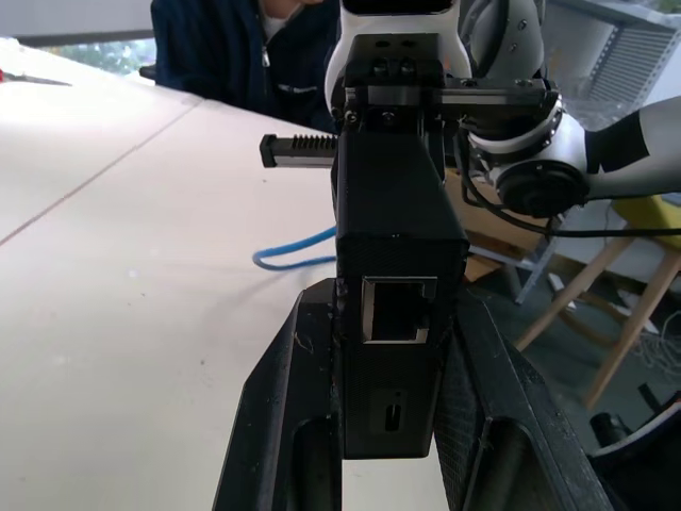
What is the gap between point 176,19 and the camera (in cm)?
75.9

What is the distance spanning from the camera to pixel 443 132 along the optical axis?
0.15 m

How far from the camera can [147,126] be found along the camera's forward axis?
532 millimetres

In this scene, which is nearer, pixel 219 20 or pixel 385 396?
pixel 385 396

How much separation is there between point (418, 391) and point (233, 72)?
0.85 m

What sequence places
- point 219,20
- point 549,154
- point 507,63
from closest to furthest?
point 507,63
point 549,154
point 219,20

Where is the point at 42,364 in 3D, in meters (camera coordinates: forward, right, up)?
(0.229, -0.164, -0.057)

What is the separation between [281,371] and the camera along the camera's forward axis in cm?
6.9

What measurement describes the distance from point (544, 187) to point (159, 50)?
770 mm

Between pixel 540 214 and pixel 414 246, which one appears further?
pixel 540 214

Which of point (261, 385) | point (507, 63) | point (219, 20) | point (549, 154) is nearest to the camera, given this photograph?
point (261, 385)

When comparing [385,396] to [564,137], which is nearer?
[385,396]

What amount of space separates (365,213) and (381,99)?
83 mm

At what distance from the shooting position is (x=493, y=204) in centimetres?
33.8

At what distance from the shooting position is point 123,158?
0.44 meters

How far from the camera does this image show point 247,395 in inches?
2.59

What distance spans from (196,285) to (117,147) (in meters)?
0.25

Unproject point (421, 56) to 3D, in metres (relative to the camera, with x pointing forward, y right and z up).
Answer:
(0.147, 0.029, 0.073)

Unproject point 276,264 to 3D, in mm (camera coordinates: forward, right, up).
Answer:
(364, -55, -3)

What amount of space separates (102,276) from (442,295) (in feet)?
0.95

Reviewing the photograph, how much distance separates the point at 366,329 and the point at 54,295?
273mm

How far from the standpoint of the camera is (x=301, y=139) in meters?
0.16

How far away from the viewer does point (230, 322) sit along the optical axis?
0.30 meters
